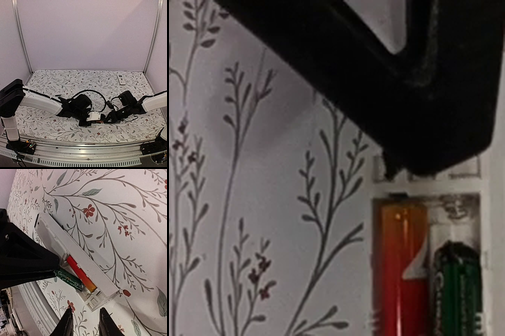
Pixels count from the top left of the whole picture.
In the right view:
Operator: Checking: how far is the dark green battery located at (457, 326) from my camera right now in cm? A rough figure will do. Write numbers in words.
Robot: Nine centimetres
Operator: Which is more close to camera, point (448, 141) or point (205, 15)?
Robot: Point (448, 141)
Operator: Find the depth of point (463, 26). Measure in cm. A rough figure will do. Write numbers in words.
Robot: Seven centimetres
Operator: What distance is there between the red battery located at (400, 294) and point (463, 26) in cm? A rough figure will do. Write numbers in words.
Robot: Six centimetres
